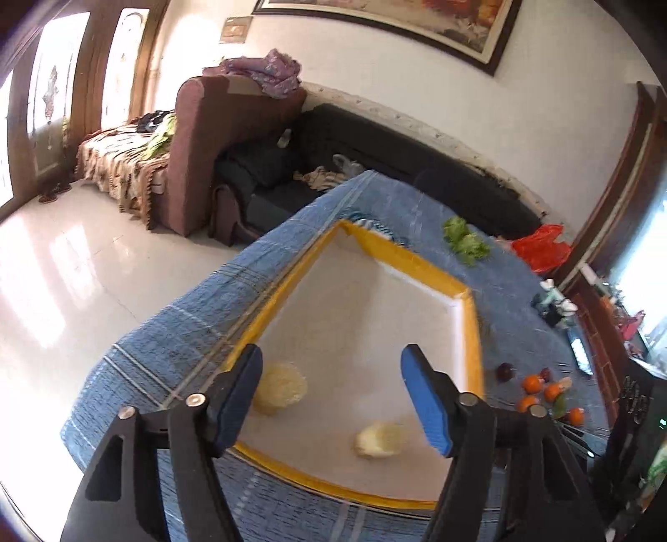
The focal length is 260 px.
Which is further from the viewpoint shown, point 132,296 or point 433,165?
point 433,165

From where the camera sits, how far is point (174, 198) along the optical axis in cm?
114.1

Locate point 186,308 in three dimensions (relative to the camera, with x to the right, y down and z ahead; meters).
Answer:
(-0.136, 0.026, 0.212)

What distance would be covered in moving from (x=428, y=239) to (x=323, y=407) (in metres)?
0.424

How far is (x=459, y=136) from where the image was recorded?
1.372m

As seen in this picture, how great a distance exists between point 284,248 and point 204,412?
10.72 inches

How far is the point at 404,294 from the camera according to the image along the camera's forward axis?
0.353 meters

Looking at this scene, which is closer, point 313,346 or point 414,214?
point 313,346

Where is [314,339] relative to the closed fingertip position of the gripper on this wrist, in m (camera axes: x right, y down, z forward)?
(-0.017, 0.023, 0.116)

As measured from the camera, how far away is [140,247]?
116.8cm

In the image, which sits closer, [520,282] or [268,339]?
[268,339]

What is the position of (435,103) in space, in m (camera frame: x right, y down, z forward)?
(0.682, -1.176, 1.300)

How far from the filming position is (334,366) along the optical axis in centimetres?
23.2

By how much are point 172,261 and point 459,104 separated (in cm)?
201.0

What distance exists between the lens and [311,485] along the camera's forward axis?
119 millimetres

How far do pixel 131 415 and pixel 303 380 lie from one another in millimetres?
134

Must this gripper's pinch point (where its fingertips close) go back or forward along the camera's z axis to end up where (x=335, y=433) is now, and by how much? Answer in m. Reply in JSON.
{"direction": "forward", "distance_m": 0.053}

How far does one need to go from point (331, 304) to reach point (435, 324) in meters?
0.153

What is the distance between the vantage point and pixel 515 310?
44.3cm

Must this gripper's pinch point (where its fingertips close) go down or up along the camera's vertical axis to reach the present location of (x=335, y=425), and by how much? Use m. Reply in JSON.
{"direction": "down", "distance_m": 0.086}

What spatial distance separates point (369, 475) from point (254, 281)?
21.9 cm

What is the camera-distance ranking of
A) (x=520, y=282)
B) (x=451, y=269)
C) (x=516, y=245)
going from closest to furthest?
(x=451, y=269), (x=520, y=282), (x=516, y=245)

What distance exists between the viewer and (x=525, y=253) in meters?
1.116

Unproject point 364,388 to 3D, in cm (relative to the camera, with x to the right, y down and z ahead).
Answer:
(3.0, 10.1, 22.5)

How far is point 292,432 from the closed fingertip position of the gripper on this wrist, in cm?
9.8

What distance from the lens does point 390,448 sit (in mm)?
157

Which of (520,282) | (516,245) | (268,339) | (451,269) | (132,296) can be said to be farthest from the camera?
(516,245)
